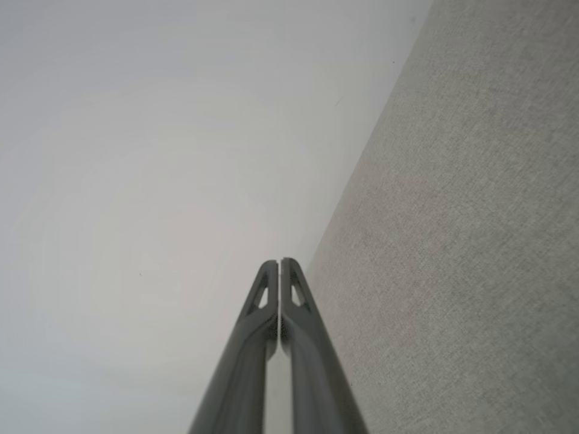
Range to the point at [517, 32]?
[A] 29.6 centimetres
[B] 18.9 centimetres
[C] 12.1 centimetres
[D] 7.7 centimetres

[B] 18.9 centimetres

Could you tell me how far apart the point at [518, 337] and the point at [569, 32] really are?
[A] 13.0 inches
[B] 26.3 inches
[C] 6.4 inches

[C] 6.4 inches

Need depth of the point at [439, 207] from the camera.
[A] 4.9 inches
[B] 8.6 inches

[B] 8.6 inches

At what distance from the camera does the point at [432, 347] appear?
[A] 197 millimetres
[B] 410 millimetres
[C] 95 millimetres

[A] 197 millimetres

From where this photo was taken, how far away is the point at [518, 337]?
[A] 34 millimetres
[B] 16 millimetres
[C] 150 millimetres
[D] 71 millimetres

[C] 150 millimetres

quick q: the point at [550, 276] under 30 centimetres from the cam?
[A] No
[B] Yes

[B] Yes

